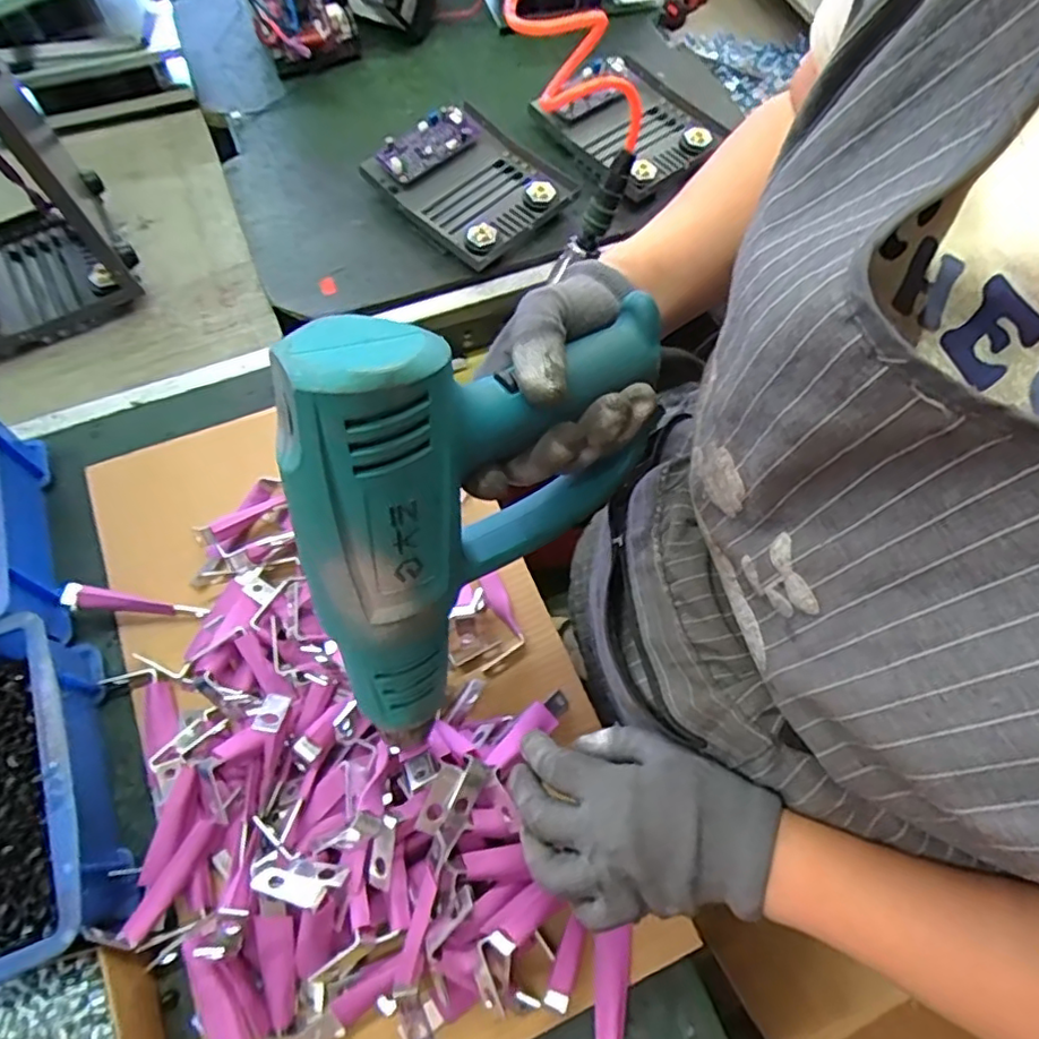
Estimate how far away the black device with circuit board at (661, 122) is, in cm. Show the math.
Endpoints: (583, 68), (684, 177)
Actual span ≈ 16.9 cm
Apparent span = √((684 − 583)² + (177 − 68)²) = 149 px
Focal length ≈ 670 px
Distance = focal length × actual span ÷ apparent span = 670 × 16.9 ÷ 149 = 76.0 cm
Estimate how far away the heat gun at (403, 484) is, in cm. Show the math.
Endpoints: (400, 322), (400, 744)
Actual span ≈ 22.6 cm
Apparent span = 744 − 322 = 422 px
Distance = focal length × actual span ÷ apparent span = 670 × 22.6 ÷ 422 = 35.9 cm
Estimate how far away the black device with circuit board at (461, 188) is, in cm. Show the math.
Endpoints: (409, 130), (529, 241)
Actual span ≈ 17.4 cm
Apparent span = √((529 − 409)² + (241 − 130)²) = 163 px
Distance = focal length × actual span ÷ apparent span = 670 × 17.4 ÷ 163 = 71.5 cm
